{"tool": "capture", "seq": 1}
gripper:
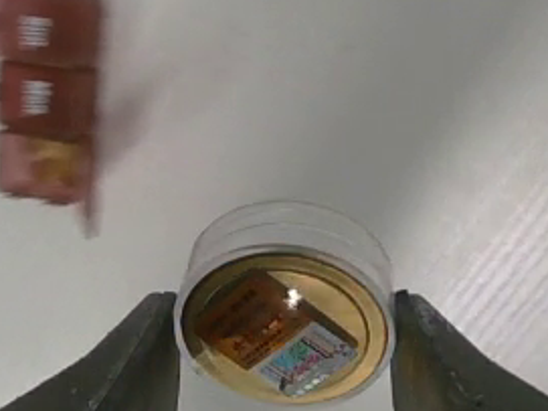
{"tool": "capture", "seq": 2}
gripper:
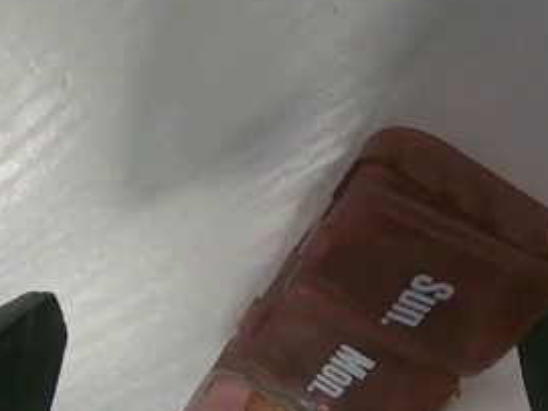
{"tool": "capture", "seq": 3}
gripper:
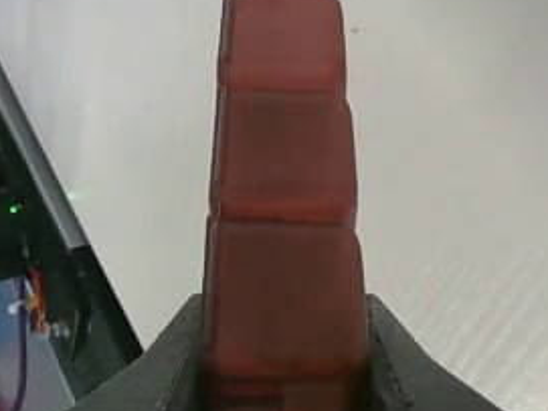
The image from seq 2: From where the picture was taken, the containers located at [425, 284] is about one hundred twenty-three millimetres away.
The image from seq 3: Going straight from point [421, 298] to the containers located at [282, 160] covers one hundred thirty-one millimetres.
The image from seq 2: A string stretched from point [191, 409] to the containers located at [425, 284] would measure sixty-seven millimetres.
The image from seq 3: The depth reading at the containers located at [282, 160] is one hundred twenty-five millimetres.
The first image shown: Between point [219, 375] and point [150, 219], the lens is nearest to point [219, 375].
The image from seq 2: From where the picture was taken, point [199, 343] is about one hundred eighty-three millimetres away.
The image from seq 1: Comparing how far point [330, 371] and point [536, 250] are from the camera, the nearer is point [330, 371].
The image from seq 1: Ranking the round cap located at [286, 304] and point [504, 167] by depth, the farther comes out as point [504, 167].
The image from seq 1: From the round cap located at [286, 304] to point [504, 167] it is one hundred ninety-two millimetres.
